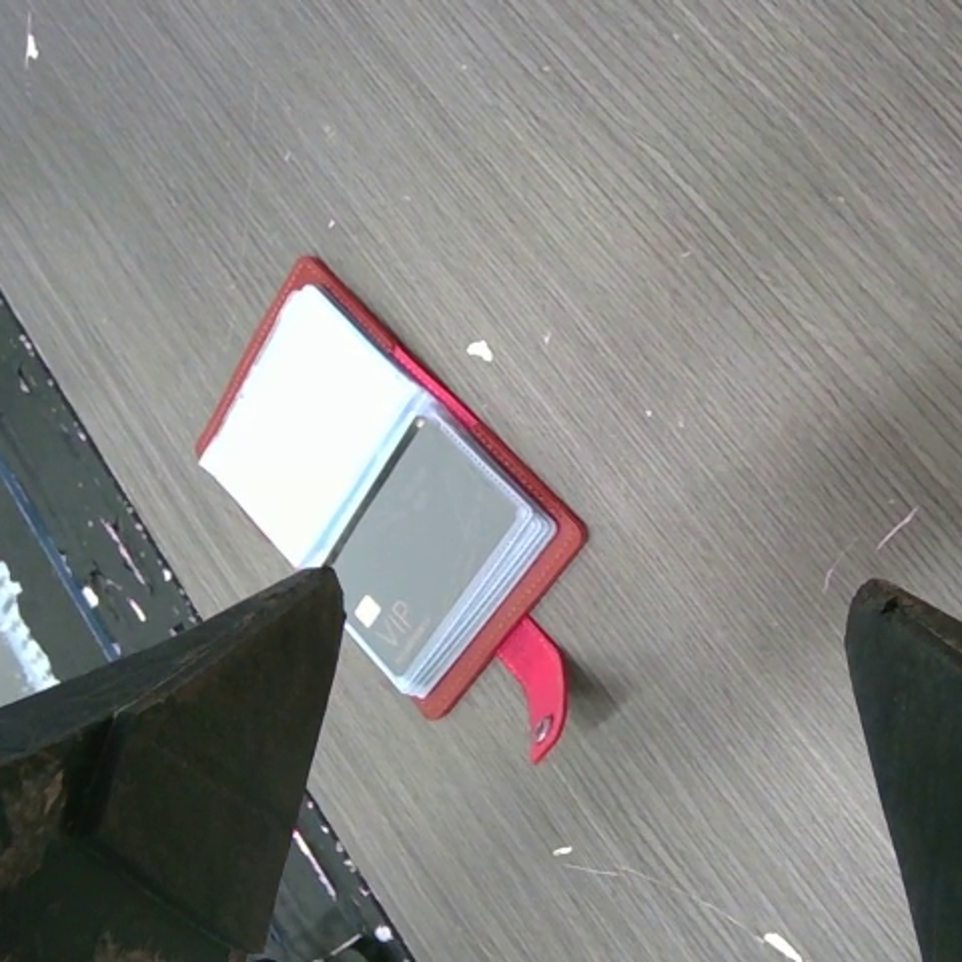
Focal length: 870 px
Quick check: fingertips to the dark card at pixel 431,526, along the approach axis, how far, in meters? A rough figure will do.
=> 0.11 meters.
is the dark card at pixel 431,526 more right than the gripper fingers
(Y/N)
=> N.
